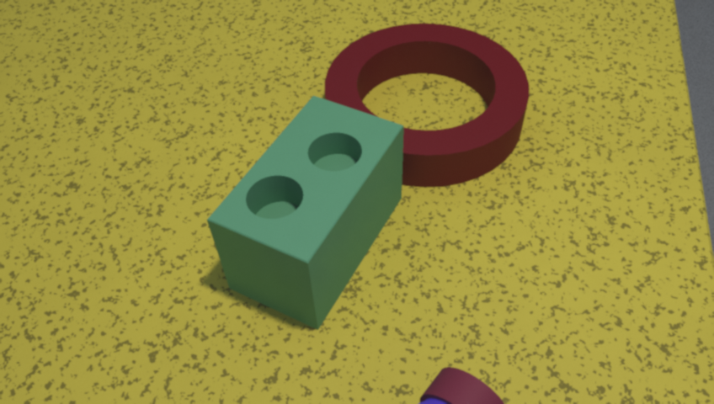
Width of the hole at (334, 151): 2.4cm
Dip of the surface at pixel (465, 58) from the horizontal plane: 90°
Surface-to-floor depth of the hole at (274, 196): 1.7cm
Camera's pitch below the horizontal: 50°
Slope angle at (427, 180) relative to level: 90°
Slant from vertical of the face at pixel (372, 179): 0°
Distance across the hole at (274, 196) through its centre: 2.4cm
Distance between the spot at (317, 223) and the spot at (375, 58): 15.2cm
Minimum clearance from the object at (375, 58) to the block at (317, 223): 0.7cm
